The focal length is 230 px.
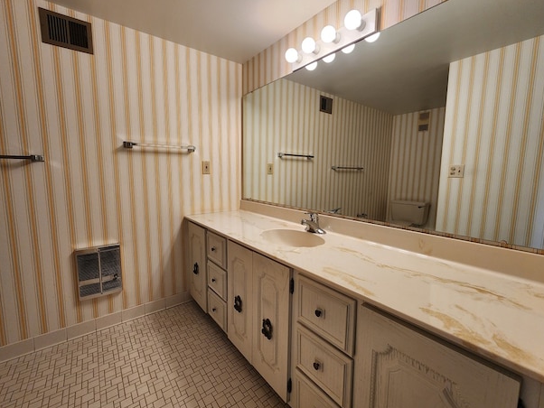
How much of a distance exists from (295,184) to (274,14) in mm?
1034

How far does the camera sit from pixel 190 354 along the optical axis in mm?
1402

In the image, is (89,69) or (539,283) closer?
(539,283)

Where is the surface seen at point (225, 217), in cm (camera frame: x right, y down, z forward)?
(-35, 10, 175)

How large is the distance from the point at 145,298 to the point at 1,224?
0.93 m

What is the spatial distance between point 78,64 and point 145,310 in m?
1.68

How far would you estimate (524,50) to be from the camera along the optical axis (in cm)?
73

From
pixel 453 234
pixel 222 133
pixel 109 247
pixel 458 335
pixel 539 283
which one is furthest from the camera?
pixel 222 133

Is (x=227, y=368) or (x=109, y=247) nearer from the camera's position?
(x=227, y=368)

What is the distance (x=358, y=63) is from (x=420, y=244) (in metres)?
0.99

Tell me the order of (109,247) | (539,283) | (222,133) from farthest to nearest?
(222,133) → (109,247) → (539,283)

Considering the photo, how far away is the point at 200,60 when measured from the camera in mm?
1777

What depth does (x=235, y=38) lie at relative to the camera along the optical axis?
1580 mm

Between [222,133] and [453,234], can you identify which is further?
[222,133]

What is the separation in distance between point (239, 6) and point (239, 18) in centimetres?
10

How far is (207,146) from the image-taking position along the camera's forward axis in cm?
189

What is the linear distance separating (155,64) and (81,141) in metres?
0.71

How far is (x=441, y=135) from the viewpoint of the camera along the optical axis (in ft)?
3.06

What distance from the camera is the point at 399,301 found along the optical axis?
24.3 inches

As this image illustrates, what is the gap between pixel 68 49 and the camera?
1350mm

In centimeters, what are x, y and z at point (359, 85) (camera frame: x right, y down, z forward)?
(49, -67, 129)

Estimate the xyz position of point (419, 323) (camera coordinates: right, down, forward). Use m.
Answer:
(0.34, 0.27, 0.54)

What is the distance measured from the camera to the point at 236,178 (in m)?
2.09
